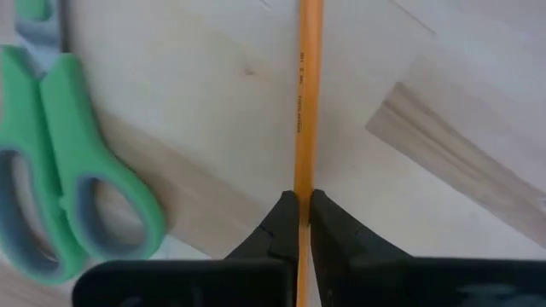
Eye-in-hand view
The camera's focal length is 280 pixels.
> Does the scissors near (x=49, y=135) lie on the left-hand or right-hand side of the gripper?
From what I can see, left.
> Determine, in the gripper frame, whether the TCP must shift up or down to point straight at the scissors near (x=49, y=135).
Shift up.
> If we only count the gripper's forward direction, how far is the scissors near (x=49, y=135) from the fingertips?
1.1 cm.
